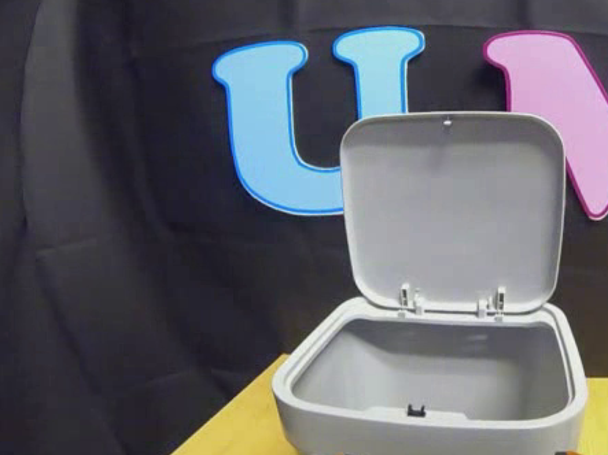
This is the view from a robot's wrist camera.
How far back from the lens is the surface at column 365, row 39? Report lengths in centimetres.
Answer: 58.4 cm
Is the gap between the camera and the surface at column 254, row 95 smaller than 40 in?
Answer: yes
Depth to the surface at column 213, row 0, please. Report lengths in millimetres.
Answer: 662 mm
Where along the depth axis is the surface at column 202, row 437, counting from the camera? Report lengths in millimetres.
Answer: 617 mm
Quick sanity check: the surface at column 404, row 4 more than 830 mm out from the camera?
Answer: no
